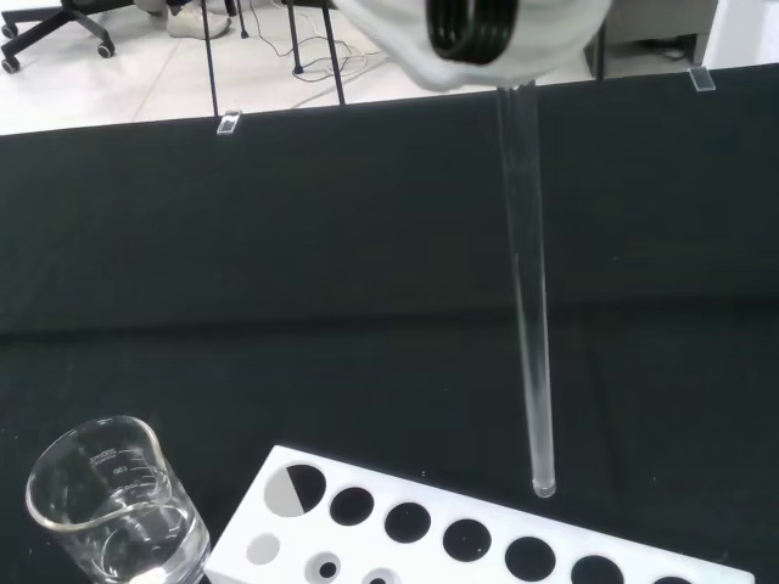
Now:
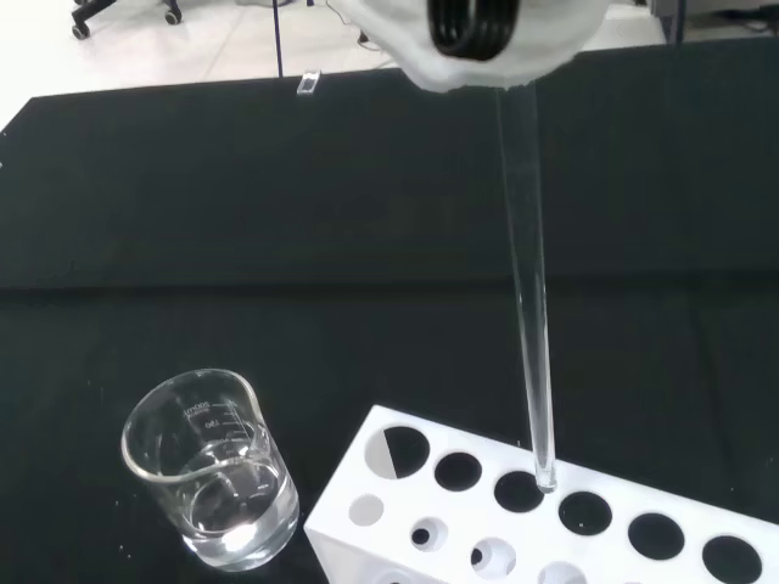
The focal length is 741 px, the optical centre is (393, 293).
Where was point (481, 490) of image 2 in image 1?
[372, 523]
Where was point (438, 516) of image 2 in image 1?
[332, 550]
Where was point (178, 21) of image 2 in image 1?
[111, 54]
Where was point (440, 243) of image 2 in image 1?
[353, 280]
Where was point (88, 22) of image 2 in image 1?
[18, 56]
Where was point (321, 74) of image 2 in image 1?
[242, 115]
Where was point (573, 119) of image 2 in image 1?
[481, 158]
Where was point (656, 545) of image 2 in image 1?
[529, 567]
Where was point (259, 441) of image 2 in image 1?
[162, 485]
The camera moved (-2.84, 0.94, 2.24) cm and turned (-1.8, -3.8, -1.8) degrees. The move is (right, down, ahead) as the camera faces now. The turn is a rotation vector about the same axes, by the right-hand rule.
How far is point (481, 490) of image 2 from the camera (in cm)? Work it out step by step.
Match in image 1: (372, 523)
Lens distortion: small
With the camera's turn undone = (372, 523) rotated by (1.8, 3.8, 1.8) degrees = (414, 498)
Shift in x = 414 - 481 = -67 px
Pixels from centre = 414 - 393 = 21 px
Depth = (focal length * move right - pixels from centre * move ahead) / shift = (741 * (-2.84) - 21 * 2.24) / (-67) = (-2104.44 - 47.04) / (-67) = -2151.48 / (-67) = 32.1 cm
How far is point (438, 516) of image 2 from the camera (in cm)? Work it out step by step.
Match in image 1: (332, 550)
Lens distortion: small
With the camera's turn undone = (332, 550) rotated by (1.8, 3.8, 1.8) degrees = (374, 522)
Shift in x = 374 - 438 = -64 px
Pixels from centre = 374 - 393 = -19 px
Depth = (focal length * move right - pixels from centre * move ahead) / shift = (741 * (-2.84) - (-19) * 2.24) / (-64) = (-2104.44 - (-42.56)) / (-64) = -2061.88 / (-64) = 32.2 cm
